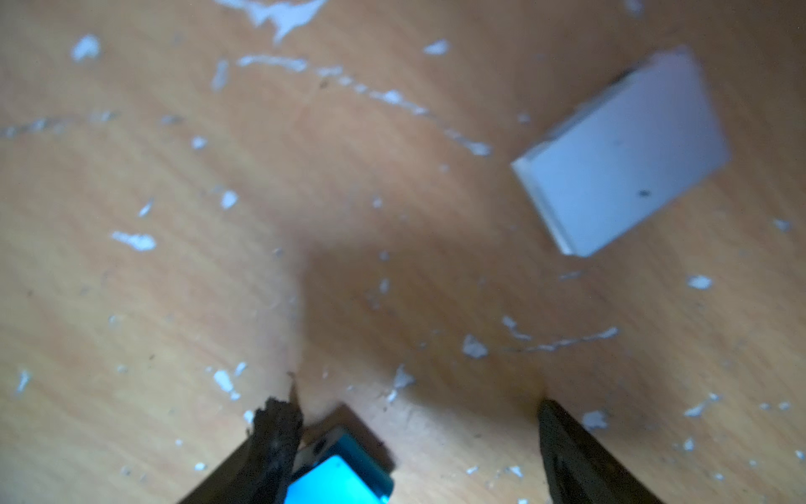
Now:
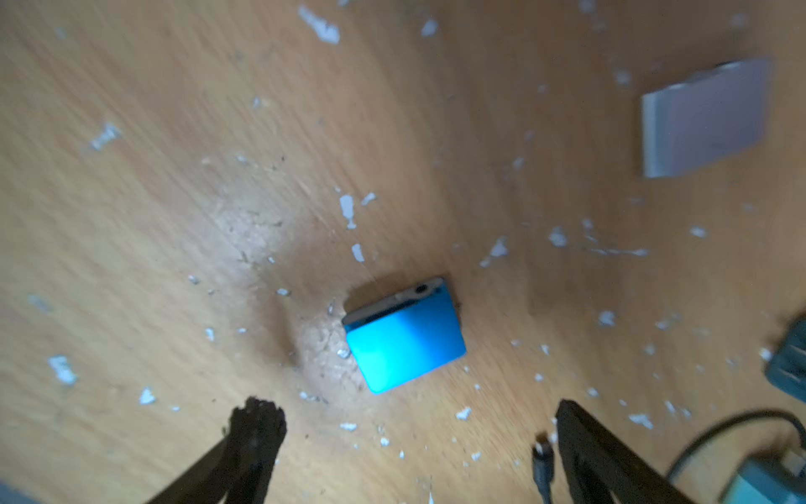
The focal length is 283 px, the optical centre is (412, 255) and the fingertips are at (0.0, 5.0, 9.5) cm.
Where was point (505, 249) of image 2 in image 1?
[410, 376]
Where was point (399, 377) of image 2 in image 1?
out of view
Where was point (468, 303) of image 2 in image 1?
[392, 441]
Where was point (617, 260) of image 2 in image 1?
[574, 350]
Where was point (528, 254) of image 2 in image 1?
[442, 374]
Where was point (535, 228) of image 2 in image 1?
[438, 346]
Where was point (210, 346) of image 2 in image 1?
out of view
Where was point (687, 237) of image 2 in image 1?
[680, 293]
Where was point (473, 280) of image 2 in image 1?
[386, 415]
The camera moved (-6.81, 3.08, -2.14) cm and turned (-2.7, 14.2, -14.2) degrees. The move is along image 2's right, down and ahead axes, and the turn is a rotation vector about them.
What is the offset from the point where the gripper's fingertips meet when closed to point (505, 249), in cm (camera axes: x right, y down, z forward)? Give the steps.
In image 1: (410, 376)
Lens distortion: small
Without the rotation = (410, 376) rotated by (2.7, -14.2, 14.2) degrees = (310, 353)
Parallax in x = 310 - 505 = -195 px
Pixels from centre = 310 - 412 = -102 px
Depth = (focal length * move right - pixels from centre * move ahead) / parallax = (283 * (-6.81) - (-102) * (-2.14)) / (-195) = (-1927.23 - 218.28) / (-195) = -2145.51 / (-195) = 11.0 cm
Right of the camera = (x - centre x) * depth / focal length = (505 - 412) * 11.0 / 283 = 3.6 cm
Down from the camera = (y - centre y) * depth / focal length = (249 - 255) * 11.0 / 283 = -0.2 cm
Offset = (right, down, depth) - fingertips = (3.6, -0.2, 11.0) - (0.0, 5.0, 9.5) = (3.6, -5.2, 1.5) cm
Between the fingers? no
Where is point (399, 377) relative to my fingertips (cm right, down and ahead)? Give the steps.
In image 1: out of view, so can't triangulate
Depth ≈ 10.8 cm
Right of the camera ≈ -0.5 cm
Down from the camera ≈ 4.4 cm
Offset = (right, down, depth) - fingertips = (-0.5, 4.4, 10.8) - (0.0, 5.0, 9.5) = (-0.5, -0.6, 1.3) cm
Between the fingers? maybe
